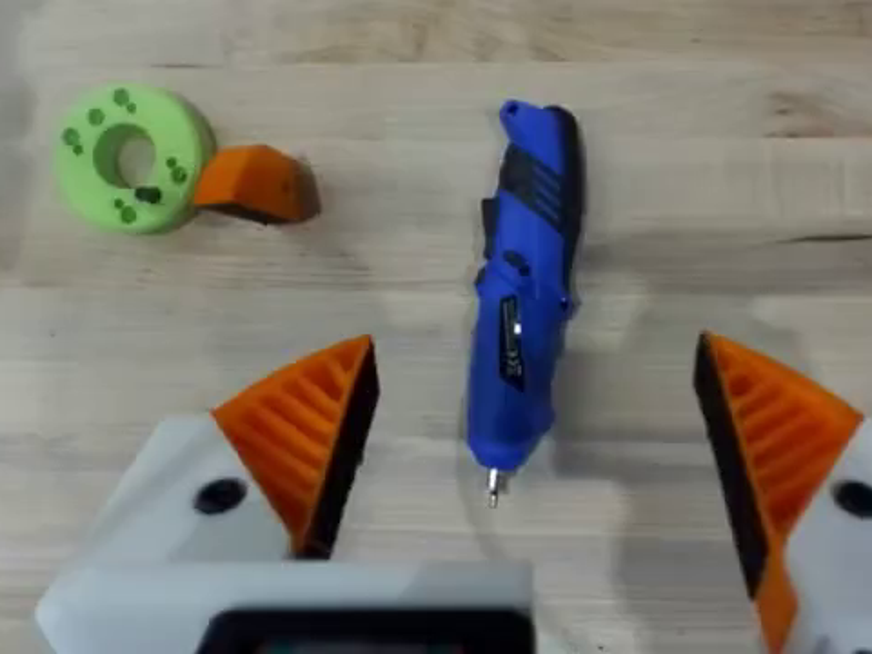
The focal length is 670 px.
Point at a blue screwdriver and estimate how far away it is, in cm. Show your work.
Location: (524, 311)
Edge pixels: (506, 476), (542, 105)
Size in the image = sqrt((542 - 506)**2 + (476 - 105)**2) = 373 px
Physical size ~ 20.3 cm
Distance = focal length * physical size / size in the image = 670 * 20.3 / 373 = 36.5 cm
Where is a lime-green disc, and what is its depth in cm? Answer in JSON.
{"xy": [129, 155], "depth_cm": 40.5}
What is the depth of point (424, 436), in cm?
40.2
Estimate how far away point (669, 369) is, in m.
0.392
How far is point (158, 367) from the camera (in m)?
0.410
